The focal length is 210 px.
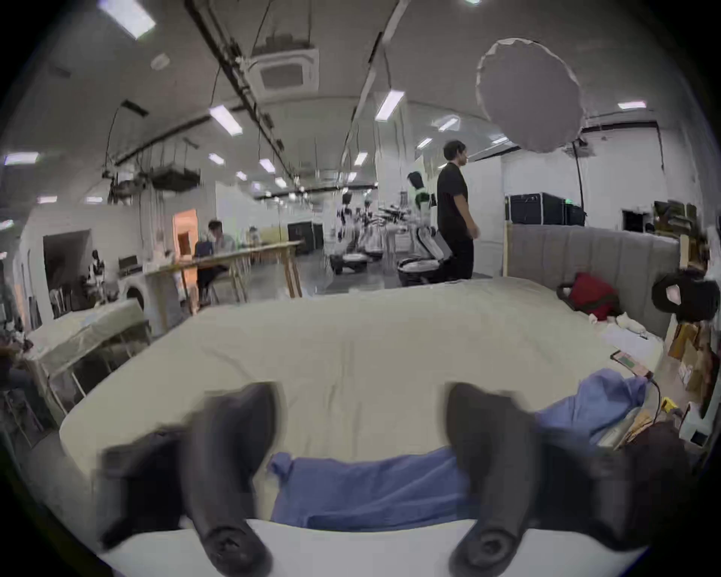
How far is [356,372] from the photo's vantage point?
0.487 m

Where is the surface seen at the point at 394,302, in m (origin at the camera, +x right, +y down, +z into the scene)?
(0.156, 0.061, 0.968)

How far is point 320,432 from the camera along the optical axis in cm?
31.6

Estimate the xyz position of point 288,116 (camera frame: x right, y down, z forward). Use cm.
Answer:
(-237.5, -565.1, 521.7)

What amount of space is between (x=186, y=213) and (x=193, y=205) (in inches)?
15.81

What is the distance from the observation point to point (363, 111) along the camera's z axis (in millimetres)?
5261

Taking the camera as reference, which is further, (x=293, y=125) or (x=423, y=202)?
(x=293, y=125)

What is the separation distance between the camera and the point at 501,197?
7.458 feet

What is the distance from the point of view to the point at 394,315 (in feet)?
2.698

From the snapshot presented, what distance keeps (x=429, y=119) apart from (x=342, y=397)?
858.9 cm

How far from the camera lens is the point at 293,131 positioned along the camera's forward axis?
6.187 m

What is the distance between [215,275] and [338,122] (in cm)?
669.6

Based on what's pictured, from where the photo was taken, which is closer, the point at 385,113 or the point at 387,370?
the point at 387,370

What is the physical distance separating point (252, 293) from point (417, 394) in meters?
3.561

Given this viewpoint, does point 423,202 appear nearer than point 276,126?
Yes

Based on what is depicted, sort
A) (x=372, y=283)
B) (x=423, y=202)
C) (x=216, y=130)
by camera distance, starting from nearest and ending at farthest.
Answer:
(x=423, y=202), (x=372, y=283), (x=216, y=130)

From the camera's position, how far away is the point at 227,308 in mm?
1071

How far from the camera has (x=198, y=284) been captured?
233.5cm

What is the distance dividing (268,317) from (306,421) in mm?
643

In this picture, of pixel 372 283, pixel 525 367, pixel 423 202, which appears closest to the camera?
pixel 525 367

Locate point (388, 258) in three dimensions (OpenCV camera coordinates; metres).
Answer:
(0.642, -0.716, 4.904)

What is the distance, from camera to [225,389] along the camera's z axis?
16.37 inches

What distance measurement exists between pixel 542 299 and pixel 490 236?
2.255 m
